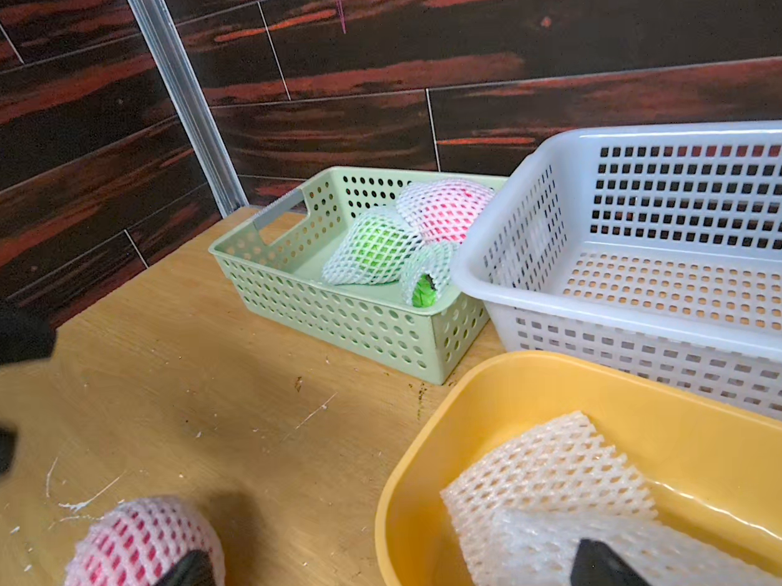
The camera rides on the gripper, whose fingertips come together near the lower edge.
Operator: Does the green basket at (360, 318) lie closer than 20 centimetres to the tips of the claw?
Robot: nope
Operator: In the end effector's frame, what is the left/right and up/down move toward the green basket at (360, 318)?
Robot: 2.5 centimetres to the left / 6.5 centimetres down
